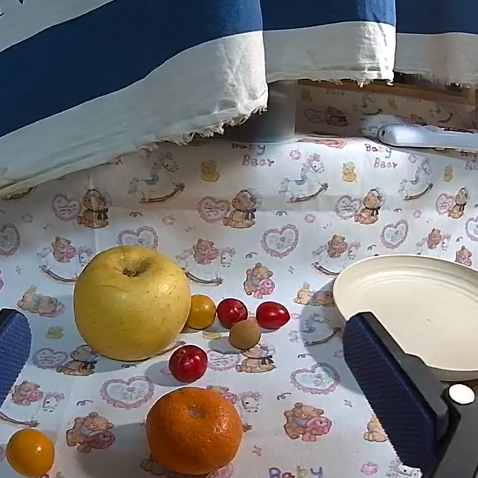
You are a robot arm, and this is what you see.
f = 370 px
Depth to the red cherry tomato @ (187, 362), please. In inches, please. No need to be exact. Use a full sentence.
The red cherry tomato @ (187, 362) has a depth from the camera of 9 in.

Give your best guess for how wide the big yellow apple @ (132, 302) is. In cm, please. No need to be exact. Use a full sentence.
From the image, the width of the big yellow apple @ (132, 302) is estimated at 8 cm.

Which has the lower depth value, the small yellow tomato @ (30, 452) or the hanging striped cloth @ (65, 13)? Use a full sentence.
Of the hanging striped cloth @ (65, 13) and the small yellow tomato @ (30, 452), the one nearer the lens is the small yellow tomato.

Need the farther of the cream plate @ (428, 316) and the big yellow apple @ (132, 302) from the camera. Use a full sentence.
Checking the cream plate @ (428, 316) against the big yellow apple @ (132, 302), the farther from the camera turns out to be the cream plate.

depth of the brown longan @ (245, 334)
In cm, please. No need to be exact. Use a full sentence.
Looking through the camera, the brown longan @ (245, 334) is about 27 cm away.

